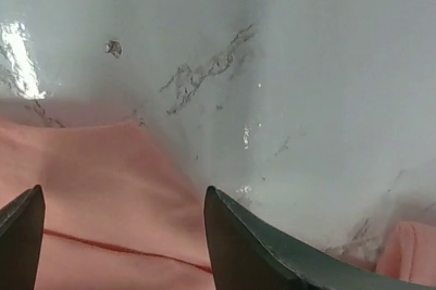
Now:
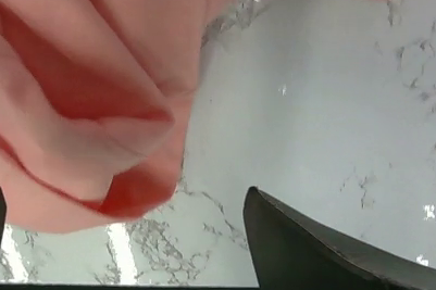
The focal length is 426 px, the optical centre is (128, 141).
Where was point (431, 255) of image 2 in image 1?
out of view
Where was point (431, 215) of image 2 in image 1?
out of view
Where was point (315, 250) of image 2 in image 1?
on the gripper
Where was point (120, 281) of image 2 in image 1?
out of view
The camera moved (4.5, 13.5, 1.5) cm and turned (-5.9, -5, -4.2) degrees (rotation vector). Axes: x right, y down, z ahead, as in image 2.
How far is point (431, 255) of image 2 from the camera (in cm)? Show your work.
Same point in image 1: out of view, so can't triangulate
Estimated depth ≈ 21.7 cm
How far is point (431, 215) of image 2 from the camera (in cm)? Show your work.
Same point in image 1: out of view, so can't triangulate
Estimated depth ≈ 20.6 cm
